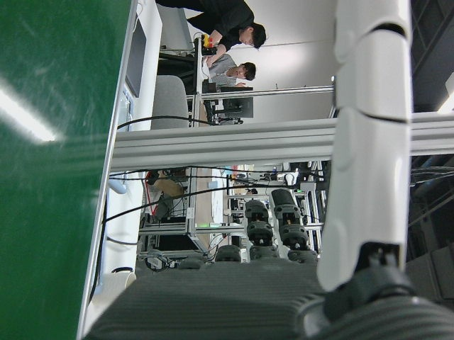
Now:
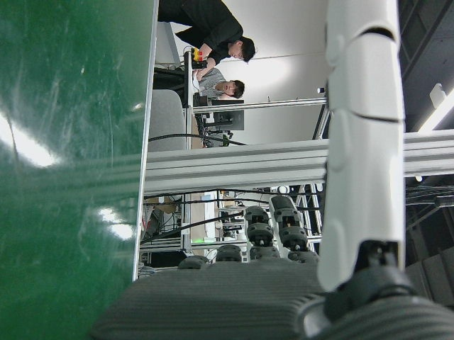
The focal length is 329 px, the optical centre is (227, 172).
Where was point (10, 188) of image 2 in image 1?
out of view
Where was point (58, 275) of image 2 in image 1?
[7, 219]
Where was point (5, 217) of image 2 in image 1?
out of view
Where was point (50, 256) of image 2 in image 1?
out of view
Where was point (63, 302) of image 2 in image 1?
[12, 240]
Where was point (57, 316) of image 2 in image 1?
[5, 250]
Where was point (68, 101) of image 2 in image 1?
[21, 79]
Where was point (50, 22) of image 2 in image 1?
[3, 13]
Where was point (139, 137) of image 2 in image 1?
[107, 115]
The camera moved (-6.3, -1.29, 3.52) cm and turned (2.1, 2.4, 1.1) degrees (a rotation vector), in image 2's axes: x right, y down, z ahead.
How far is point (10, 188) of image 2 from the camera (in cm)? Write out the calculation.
Same point in image 1: out of view, so can't triangulate
Depth by eye ≈ 13.7 cm
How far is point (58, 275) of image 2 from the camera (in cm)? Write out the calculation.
Same point in image 1: (7, 219)
Lens distortion: small
Without the rotation = (7, 219) rotated by (-2.1, -2.4, -1.1) degrees = (-14, 237)
Shift in x = -14 - 58 = -72 px
Pixels from centre = -14 - 227 = -241 px
Depth = (focal length * move right - pixels from centre * move ahead) / shift = (329 * (-6.3) - (-241) * 3.52) / (-72) = (-2072.7 - (-848.32)) / (-72) = -1224.38 / (-72) = 17.0 cm
